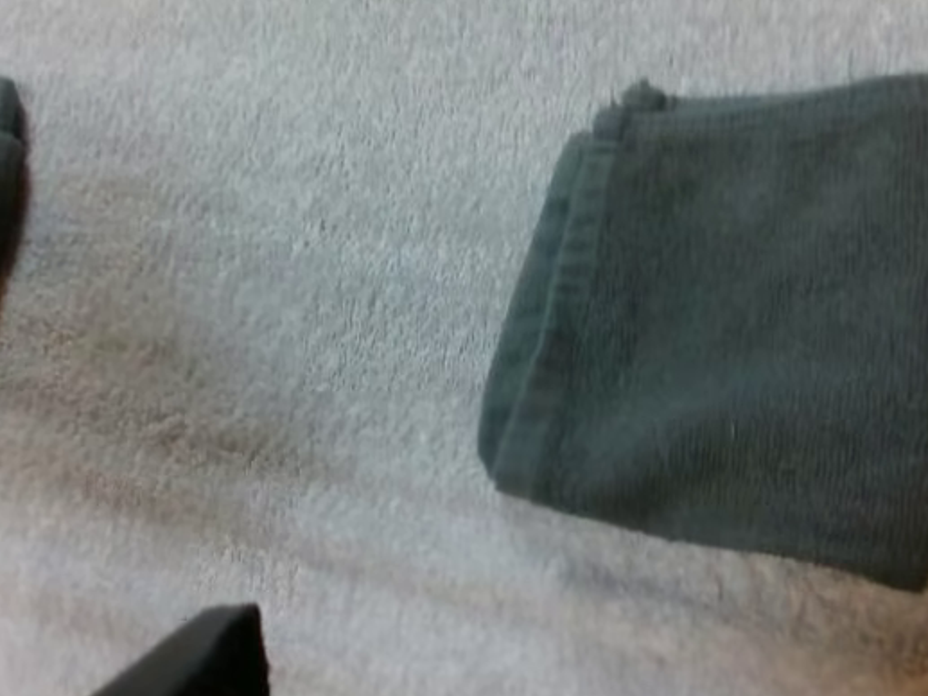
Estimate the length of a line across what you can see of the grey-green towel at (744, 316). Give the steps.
True span ≈ 15.5 cm
Endpoints: (696, 542), (792, 95)
Apparent span = √((792 - 696)² + (542 - 95)²) = 457 px
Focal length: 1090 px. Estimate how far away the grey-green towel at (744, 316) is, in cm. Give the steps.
Distance from the camera = focal length · true span / apparent span = 1090 · 15.5 / 457 = 37.0 cm
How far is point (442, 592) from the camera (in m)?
0.385
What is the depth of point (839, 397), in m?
0.345
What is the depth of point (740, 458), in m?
0.353
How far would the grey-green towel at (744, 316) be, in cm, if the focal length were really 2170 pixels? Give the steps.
Distance from the camera = focal length · true span / apparent span = 2170 · 15.5 / 457 = 73.6 cm
